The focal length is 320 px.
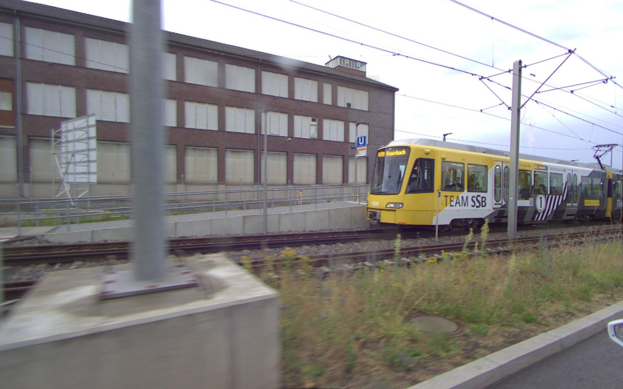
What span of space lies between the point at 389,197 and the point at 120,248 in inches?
350

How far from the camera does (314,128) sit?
131ft

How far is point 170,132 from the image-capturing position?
104 feet

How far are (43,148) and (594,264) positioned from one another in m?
36.1

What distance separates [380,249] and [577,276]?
455 centimetres

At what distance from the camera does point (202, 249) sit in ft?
28.9

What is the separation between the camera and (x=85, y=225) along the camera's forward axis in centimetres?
1001

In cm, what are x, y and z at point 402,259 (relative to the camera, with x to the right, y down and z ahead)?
(237, 162, 857)

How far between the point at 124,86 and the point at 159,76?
263mm

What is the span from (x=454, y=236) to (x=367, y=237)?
12.5 ft

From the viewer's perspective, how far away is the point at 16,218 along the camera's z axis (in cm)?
1134

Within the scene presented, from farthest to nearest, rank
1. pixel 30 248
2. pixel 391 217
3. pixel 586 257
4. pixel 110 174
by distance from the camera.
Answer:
pixel 110 174, pixel 391 217, pixel 30 248, pixel 586 257

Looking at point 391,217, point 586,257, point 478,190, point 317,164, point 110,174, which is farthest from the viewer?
point 317,164

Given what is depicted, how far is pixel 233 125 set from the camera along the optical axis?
114ft

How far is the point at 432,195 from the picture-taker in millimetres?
12595

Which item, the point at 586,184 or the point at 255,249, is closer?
the point at 255,249

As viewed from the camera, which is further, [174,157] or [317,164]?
[317,164]

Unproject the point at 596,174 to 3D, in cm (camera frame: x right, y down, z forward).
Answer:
(1839, -137, 2076)

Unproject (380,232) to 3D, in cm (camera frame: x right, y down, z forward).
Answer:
(251, 132, 1214)

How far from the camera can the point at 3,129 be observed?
26.1 metres

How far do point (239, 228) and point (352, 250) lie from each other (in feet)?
17.2

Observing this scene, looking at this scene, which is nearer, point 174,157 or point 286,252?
point 286,252

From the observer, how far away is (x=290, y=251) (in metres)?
8.88
